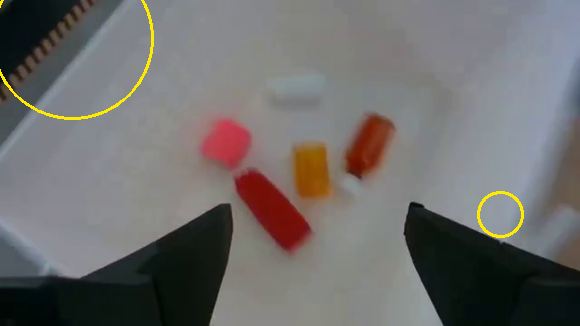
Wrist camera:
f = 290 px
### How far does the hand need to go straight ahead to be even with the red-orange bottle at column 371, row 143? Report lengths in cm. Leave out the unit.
28.9

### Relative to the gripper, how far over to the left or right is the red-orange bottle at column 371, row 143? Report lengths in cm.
9.5 to the right

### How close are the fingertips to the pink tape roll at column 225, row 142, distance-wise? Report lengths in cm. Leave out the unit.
31.5

